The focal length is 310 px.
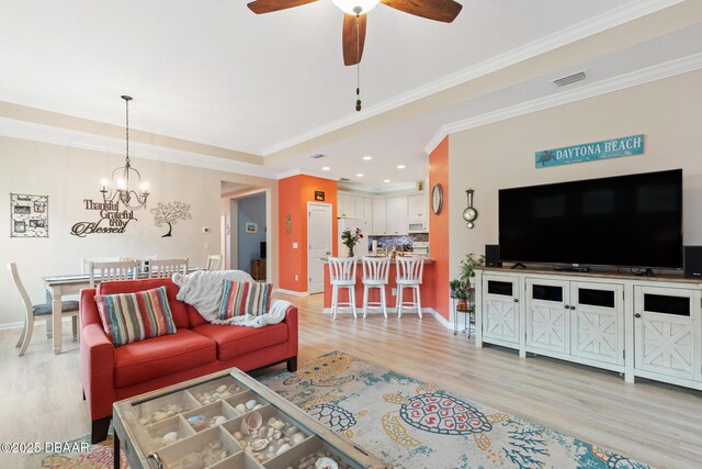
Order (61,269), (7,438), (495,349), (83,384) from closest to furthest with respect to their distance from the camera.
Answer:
(7,438) < (83,384) < (495,349) < (61,269)

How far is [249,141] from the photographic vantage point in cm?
582

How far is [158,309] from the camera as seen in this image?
2.66 m

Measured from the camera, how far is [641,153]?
2957 mm

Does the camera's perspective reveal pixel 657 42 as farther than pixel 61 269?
No

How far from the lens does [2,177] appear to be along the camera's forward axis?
4.26 m

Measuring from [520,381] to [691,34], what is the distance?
301 cm

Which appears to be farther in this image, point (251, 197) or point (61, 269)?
point (251, 197)

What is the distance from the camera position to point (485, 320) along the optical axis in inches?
140

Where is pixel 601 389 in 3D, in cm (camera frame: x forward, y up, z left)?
(259, -127, -206)

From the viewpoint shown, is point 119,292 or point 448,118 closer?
point 119,292

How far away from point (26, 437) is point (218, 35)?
3.29m

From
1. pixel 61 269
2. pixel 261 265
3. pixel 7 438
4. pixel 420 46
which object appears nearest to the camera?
pixel 7 438

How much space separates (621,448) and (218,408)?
2.33m

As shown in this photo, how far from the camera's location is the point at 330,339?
3855 mm

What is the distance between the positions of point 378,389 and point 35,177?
18.1 feet

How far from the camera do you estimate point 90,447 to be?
1.90m

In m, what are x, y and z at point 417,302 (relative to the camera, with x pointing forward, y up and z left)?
(5.00, -1.08, -1.06)

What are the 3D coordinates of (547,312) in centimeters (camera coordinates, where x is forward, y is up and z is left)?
(311, -77, -195)

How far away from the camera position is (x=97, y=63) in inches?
128

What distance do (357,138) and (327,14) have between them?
7.46 ft

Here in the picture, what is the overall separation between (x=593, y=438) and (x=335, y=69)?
3.75 metres

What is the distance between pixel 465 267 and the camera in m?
4.03
